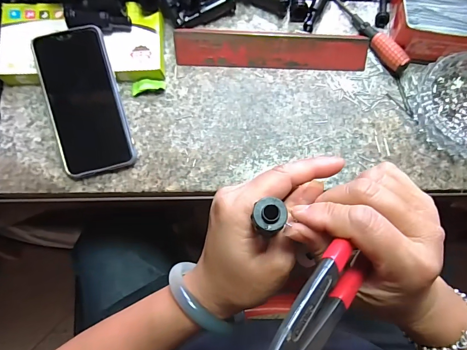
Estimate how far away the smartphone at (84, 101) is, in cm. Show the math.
Edges: (64, 30), (104, 173)
True size across the view ~ 16.2 cm
Size in pixels = sqrt((104 - 64)**2 + (173 - 30)**2) = 148 px
Focal length ~ 320 px
Distance = focal length * true size / size in pixels = 320 * 16.2 / 148 = 35.0 cm
